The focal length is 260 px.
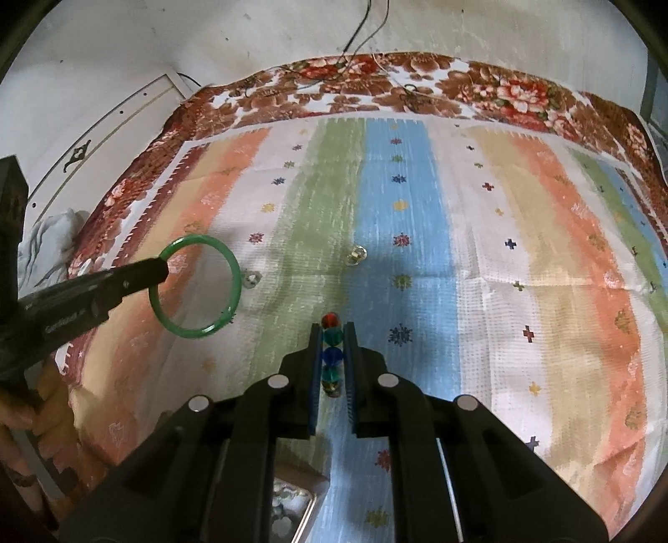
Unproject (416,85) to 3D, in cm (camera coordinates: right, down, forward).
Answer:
(23.7, -53.3, 57.2)

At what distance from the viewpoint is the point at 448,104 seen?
0.515 meters

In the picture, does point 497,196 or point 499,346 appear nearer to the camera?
point 499,346

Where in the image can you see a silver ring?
(251, 279)

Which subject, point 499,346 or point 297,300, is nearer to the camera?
point 499,346

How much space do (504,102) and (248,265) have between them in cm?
77.3

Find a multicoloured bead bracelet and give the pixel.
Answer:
(333,355)

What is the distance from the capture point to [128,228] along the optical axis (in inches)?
17.41

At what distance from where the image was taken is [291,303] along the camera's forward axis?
27.6cm

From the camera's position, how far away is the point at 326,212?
0.347m

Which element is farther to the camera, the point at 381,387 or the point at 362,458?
the point at 362,458

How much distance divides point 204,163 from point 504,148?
653 millimetres

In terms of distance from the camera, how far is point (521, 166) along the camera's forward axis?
350 mm

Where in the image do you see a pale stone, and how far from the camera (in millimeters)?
(356, 255), 299 millimeters

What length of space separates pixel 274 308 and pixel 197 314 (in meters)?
0.108

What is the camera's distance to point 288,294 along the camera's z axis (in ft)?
0.930

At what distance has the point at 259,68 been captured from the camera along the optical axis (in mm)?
774

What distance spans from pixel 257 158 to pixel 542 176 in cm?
55.5

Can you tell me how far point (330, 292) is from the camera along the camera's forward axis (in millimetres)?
277

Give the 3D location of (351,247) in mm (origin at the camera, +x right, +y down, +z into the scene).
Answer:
(21, -27, 306)
